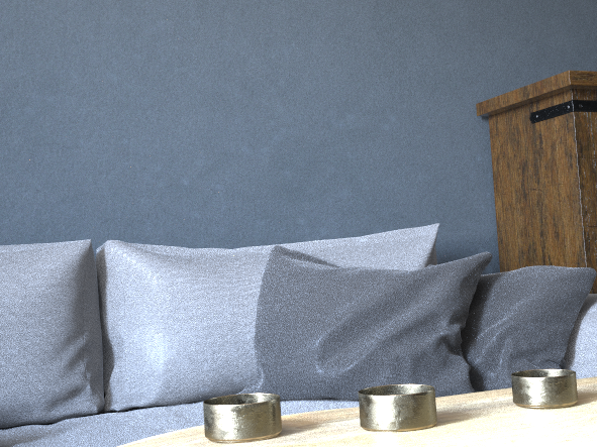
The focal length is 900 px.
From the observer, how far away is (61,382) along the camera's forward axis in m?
1.89

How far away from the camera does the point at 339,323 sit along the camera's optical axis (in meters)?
1.82

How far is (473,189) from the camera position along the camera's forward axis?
2700 millimetres

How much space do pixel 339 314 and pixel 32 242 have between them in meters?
0.85

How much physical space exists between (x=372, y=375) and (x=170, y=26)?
1146 millimetres

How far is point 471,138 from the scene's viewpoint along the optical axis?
2710 millimetres

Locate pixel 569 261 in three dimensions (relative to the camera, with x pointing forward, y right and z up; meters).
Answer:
(2.38, 0.73, -0.10)

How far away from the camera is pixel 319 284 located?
1.91 metres

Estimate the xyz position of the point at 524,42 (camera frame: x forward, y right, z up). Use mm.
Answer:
(2806, 719, 575)

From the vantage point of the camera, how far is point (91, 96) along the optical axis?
231 cm

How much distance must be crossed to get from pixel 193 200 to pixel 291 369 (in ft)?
2.35

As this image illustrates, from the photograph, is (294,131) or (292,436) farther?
(294,131)

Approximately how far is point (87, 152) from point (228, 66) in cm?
45

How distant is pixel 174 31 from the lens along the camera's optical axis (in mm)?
2403

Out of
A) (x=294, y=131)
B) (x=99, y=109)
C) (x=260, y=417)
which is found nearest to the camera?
(x=260, y=417)

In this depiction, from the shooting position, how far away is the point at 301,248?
2.19 meters

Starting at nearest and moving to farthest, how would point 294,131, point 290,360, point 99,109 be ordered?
point 290,360 < point 99,109 < point 294,131

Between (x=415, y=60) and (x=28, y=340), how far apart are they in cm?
141

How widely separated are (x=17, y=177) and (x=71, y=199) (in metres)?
0.14

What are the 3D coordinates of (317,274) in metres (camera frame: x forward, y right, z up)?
(1.93, 0.04, -0.11)

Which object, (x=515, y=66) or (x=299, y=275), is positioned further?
(x=515, y=66)

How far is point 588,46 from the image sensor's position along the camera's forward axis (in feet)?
9.50

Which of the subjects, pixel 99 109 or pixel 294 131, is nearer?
pixel 99 109
